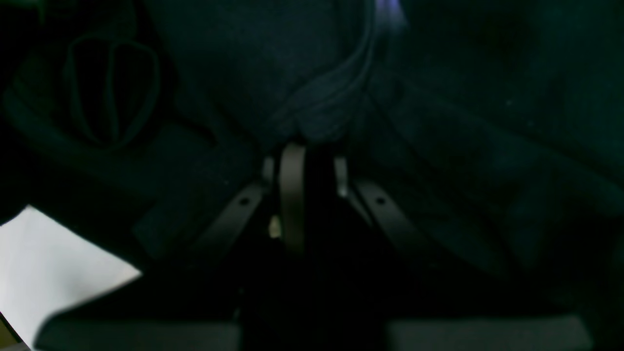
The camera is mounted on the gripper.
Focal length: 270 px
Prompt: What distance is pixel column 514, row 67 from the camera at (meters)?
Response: About 0.094 metres.

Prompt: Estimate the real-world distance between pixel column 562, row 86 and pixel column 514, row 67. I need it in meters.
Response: About 0.018 metres.

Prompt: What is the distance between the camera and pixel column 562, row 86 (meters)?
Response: About 0.093 metres.

